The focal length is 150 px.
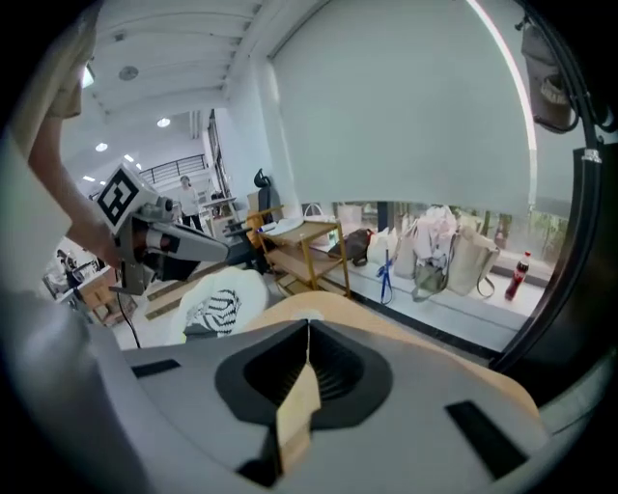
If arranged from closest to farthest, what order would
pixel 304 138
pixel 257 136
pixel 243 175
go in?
pixel 304 138
pixel 257 136
pixel 243 175

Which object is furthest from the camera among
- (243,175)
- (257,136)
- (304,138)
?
(243,175)

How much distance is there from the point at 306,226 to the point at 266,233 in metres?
0.280

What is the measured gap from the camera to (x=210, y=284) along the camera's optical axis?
103.1 centimetres

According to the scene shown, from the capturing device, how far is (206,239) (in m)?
0.151

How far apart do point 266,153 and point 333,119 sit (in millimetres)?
790

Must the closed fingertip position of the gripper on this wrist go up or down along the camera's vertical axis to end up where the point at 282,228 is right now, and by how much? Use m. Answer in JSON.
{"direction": "up", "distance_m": 0.194}

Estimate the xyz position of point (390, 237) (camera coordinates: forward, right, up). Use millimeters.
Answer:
(786, 460, 66)

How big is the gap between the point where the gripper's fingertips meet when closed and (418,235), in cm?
72.0

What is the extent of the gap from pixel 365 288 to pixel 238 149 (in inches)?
100.37

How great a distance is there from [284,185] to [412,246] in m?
1.291

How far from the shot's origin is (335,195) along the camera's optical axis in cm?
112.5

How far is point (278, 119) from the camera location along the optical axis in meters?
1.186

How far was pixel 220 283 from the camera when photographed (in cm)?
100.4

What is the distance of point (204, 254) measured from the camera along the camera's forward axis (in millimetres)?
150

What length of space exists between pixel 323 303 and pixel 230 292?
0.676m

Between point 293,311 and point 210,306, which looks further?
point 210,306

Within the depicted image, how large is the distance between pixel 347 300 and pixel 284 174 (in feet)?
4.453

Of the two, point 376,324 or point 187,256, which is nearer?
point 187,256

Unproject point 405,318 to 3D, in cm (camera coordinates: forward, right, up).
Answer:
(79.8, 60.7, -45.6)

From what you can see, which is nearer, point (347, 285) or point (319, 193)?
point (347, 285)

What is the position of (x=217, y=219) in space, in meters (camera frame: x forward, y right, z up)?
(2.234, -1.634, 0.514)

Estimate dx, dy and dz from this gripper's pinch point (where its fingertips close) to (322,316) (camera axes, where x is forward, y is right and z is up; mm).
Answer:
(401, 44, -199)

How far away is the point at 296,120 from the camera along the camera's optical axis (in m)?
1.066

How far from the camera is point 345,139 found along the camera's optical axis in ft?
2.770

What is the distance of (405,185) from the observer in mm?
699

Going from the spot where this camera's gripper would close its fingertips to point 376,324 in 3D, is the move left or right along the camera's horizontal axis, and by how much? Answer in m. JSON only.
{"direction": "right", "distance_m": 0.224}
